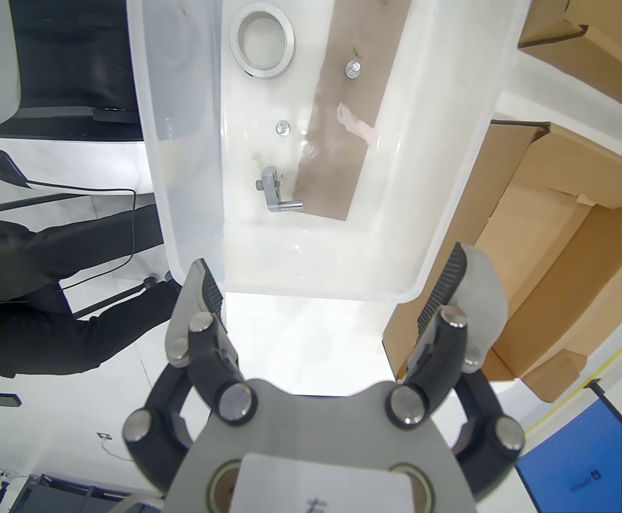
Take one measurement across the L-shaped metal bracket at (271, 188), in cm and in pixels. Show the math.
Actual span ≈ 4.5 cm
Edge pixels: (261, 174), (289, 211)
Span in pixels = sqrt((289 - 261)^2 + (211 - 174)^2) = 46 px
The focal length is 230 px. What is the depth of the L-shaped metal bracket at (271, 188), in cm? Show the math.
Depth = focal length * actual span / span in pixels = 230 * 4.5 / 46 = 22.5 cm
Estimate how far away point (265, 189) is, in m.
0.216
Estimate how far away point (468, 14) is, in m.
0.176
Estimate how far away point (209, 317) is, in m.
0.085
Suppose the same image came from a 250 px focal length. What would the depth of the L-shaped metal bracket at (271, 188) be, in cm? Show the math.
Depth = focal length * actual span / span in pixels = 250 * 4.5 / 46 = 24.5 cm
